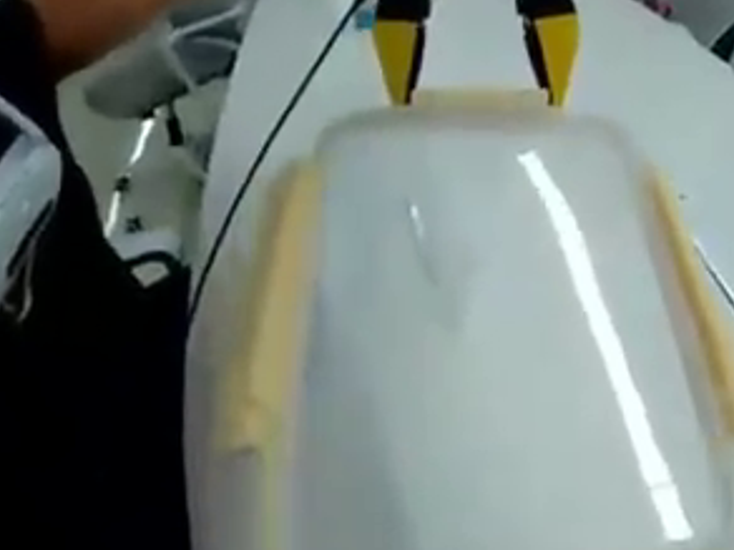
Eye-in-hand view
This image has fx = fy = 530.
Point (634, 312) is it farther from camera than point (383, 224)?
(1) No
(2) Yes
1
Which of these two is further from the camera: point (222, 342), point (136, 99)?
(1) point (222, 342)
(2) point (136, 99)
2
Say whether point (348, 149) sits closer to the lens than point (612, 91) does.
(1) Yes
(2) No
1
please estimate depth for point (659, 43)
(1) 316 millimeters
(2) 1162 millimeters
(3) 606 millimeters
2
